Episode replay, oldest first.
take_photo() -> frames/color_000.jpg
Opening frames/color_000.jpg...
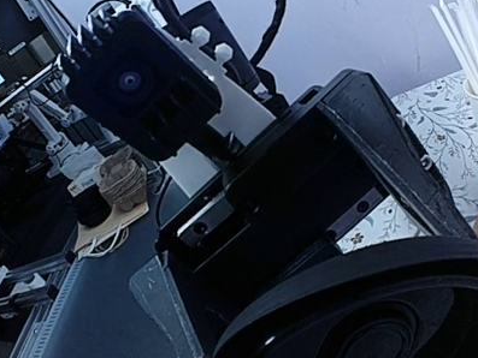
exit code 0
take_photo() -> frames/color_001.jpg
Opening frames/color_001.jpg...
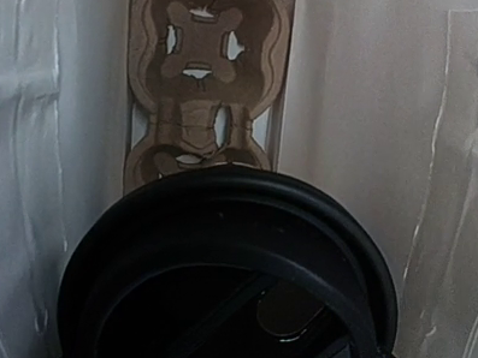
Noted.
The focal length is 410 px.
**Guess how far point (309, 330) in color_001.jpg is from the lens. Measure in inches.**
3.3 inches

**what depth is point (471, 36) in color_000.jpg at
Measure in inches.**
18.8 inches

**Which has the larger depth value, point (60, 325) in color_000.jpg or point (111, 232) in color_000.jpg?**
point (111, 232) in color_000.jpg

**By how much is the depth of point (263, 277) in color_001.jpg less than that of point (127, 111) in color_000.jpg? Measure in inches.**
2.0 inches

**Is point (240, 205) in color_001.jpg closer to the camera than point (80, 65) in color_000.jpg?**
yes

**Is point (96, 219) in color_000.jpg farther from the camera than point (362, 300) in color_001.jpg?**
yes

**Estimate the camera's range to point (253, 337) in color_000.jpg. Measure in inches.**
3.3 inches

